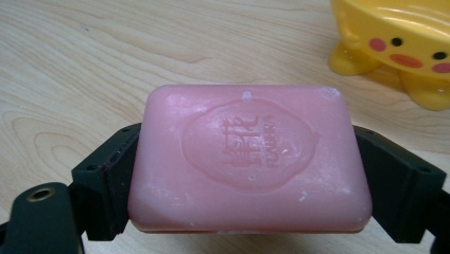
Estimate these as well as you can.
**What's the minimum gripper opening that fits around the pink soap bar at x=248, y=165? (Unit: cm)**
Something like 4.8 centimetres.

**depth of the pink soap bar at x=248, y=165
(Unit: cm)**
Around 7.0 centimetres.

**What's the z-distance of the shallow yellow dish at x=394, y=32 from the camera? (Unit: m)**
0.123 metres or so.

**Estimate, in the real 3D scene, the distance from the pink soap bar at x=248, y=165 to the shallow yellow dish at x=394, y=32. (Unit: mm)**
They're about 117 millimetres apart.

